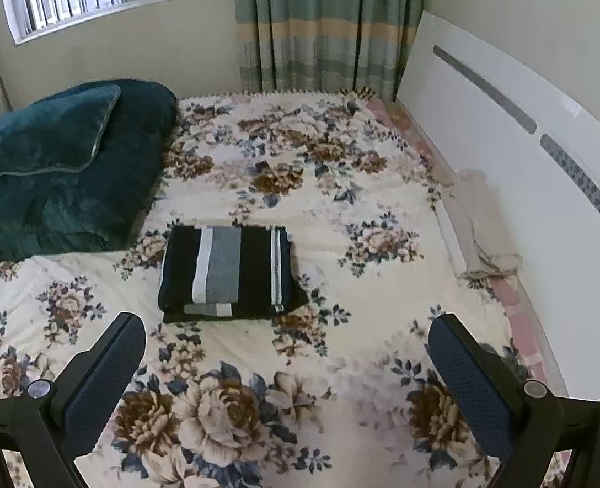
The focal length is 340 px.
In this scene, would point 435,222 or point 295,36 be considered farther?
point 295,36

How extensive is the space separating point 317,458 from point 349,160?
898mm

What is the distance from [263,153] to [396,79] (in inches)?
36.32

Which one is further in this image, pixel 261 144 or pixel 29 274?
pixel 261 144

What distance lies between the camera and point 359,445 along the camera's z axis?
56.0cm

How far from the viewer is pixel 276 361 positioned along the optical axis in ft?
2.24

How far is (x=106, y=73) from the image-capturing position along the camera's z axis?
4.688 feet

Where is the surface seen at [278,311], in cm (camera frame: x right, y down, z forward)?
(-4.6, 14.5, 72.3)

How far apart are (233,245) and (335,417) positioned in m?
0.44

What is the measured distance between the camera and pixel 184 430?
22.14 inches

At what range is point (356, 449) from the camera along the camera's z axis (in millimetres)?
555

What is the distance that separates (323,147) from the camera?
115.9 centimetres

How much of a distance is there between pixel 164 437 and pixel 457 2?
165.9 centimetres

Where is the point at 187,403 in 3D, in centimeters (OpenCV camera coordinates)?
(-22.1, 32.4, 60.4)

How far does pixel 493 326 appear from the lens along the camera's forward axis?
2.372 feet

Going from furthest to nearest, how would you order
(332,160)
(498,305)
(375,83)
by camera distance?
(375,83) > (332,160) > (498,305)

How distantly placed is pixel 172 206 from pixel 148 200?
9.5 centimetres

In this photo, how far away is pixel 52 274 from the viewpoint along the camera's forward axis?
780mm

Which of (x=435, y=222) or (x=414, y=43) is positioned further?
(x=414, y=43)

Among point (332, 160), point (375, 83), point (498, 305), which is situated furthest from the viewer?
point (375, 83)

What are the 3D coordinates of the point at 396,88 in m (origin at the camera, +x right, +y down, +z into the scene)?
(0.505, -0.791, 1.578)

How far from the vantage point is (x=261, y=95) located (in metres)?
1.42

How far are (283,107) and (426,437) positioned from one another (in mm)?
1278
